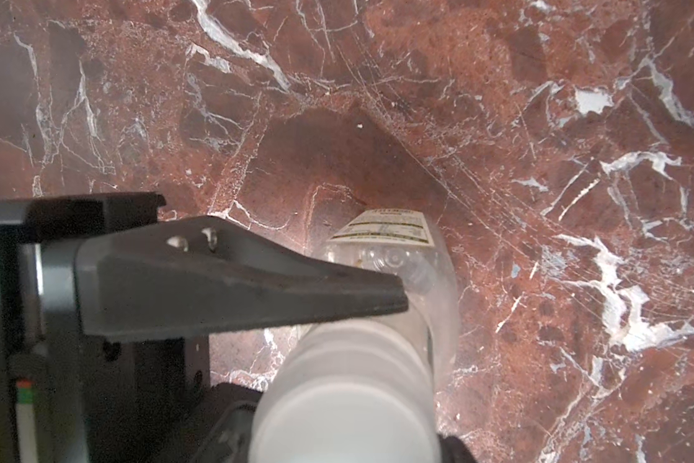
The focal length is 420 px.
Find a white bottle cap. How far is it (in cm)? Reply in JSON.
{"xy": [338, 457], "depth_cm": 8.3}
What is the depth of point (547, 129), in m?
0.261
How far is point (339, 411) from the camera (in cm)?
8.2
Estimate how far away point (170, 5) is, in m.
0.305
